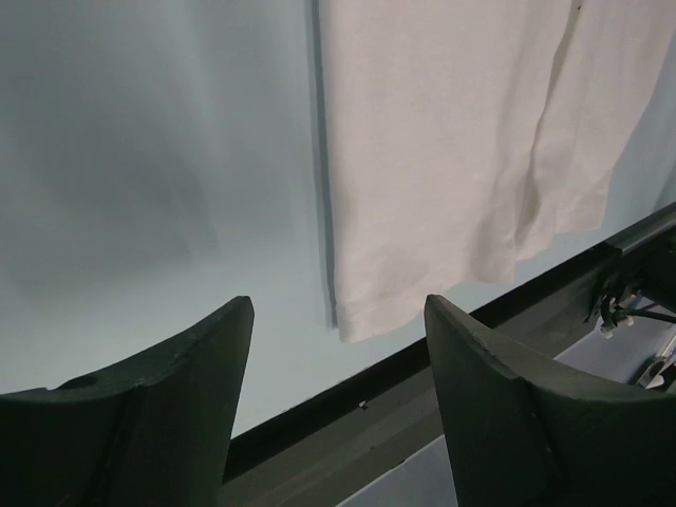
distance camera the spot at (x=276, y=50)
In inches, please. Digits only. 5.3
Please report how much more distance separates the camera from the spot at (x=334, y=303) than from the spot at (x=128, y=345). In inches, please. Digits only. 2.1
How far from the spot at (x=276, y=50) is the spot at (x=74, y=224)? In inches, please. Digits only. 3.3
